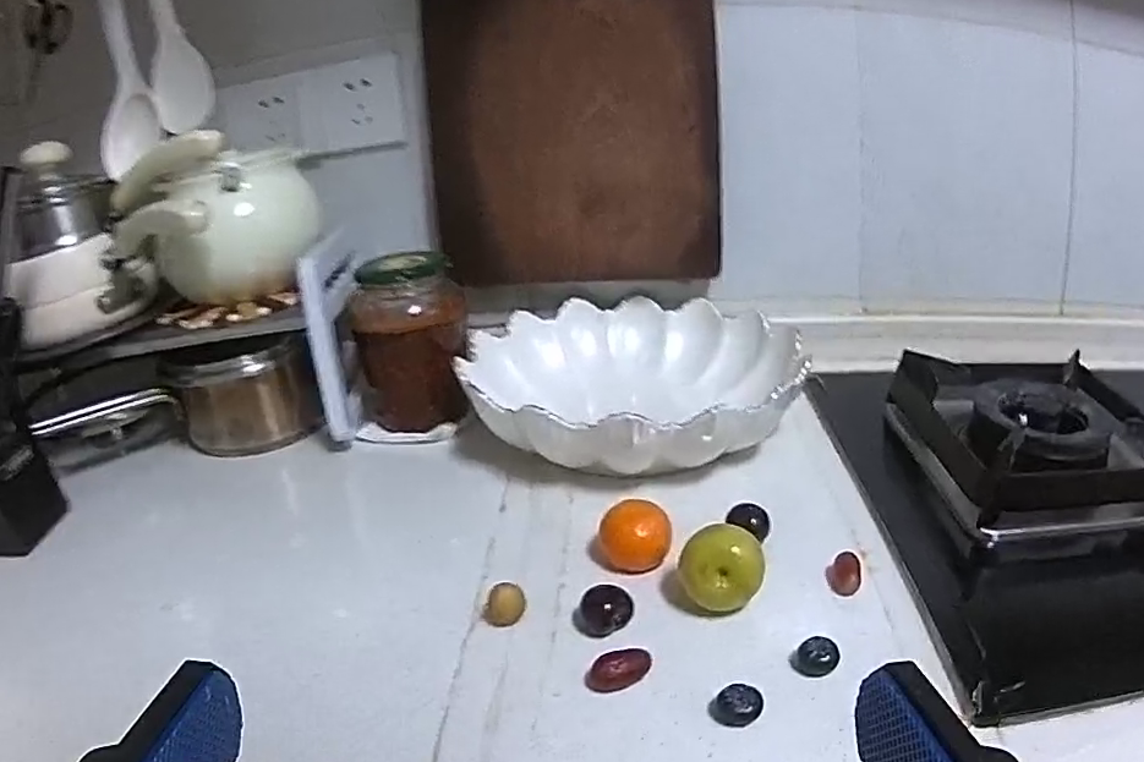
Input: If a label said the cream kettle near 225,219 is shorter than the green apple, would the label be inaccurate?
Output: yes
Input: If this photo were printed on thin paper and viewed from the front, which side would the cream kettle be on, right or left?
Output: left
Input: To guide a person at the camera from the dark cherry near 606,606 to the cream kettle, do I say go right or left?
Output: left
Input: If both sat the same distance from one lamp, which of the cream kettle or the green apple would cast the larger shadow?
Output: the cream kettle
